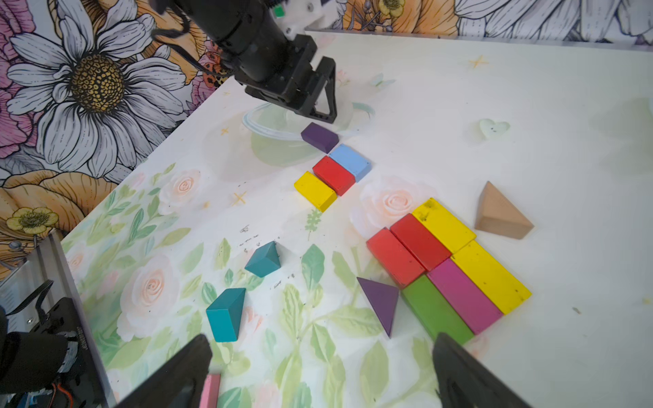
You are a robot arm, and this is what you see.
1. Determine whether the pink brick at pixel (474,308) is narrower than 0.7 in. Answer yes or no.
No.
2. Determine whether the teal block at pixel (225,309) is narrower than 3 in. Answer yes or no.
Yes.
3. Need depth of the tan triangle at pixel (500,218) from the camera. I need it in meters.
Around 0.219 m.
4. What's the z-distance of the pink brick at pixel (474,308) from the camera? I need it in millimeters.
Around 203 mm.
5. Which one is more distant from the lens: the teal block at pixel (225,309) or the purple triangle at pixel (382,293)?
The teal block.
